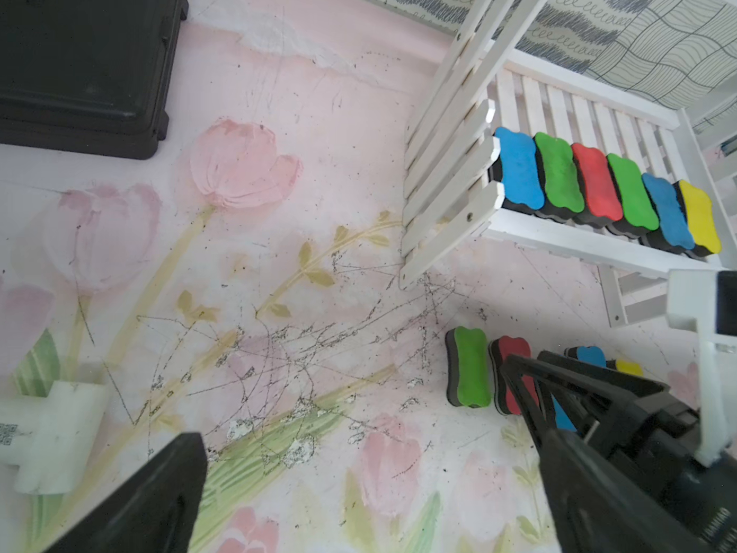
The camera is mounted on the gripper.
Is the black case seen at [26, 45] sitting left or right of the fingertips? left
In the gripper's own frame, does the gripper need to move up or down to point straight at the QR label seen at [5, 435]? down
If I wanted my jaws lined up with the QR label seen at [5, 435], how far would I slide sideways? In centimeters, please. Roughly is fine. 22 cm to the left
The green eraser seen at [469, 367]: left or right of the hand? right
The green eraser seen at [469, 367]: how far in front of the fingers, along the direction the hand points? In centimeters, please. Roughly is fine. ~20 cm
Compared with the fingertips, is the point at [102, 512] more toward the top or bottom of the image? bottom
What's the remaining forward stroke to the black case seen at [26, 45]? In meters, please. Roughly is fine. ~0.26 m
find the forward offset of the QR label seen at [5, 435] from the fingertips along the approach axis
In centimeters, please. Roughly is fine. ~8 cm
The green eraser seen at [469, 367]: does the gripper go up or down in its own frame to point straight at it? down
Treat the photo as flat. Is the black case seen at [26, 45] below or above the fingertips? above
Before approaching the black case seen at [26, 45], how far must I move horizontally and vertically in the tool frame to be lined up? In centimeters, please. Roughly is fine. 28 cm to the left, then 10 cm up
